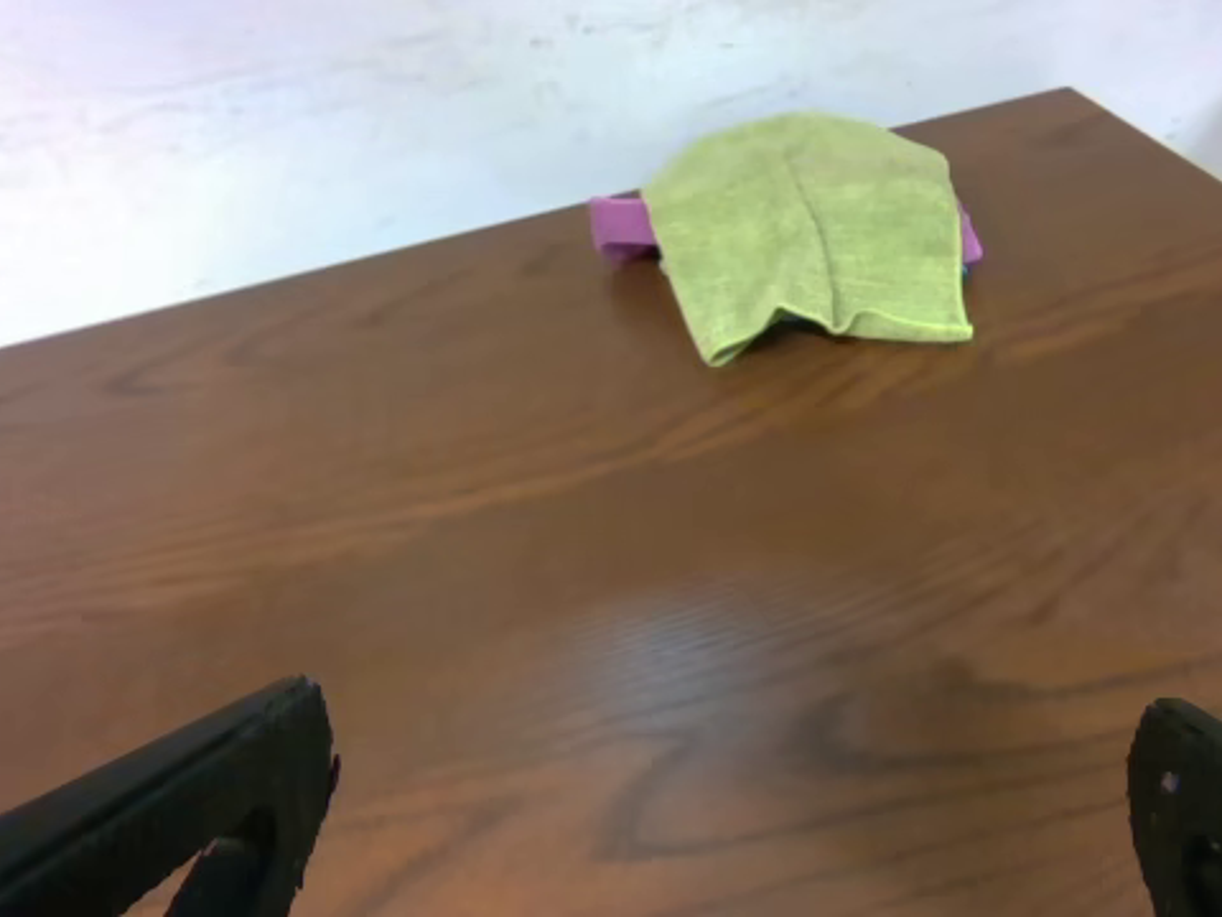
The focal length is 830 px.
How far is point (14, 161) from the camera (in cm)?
62.1
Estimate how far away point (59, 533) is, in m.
0.53
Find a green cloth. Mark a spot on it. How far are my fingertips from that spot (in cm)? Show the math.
Where the fingertips would meet: pixel (723, 758), depth ≈ 9.5 cm
Green cloth: pixel (803, 207), depth ≈ 58.8 cm
Ahead = object depth − fingertip depth = 58.8 − 9.5 = 49.3 cm
Right of the fingertips ≈ 5.6 cm
Down from the fingertips ≈ -21.1 cm
Total distance = √(ahead² + right² + down²) = √(49.3² + 5.6² + (-21.1)²) = 53.9 cm
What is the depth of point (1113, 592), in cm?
41.2
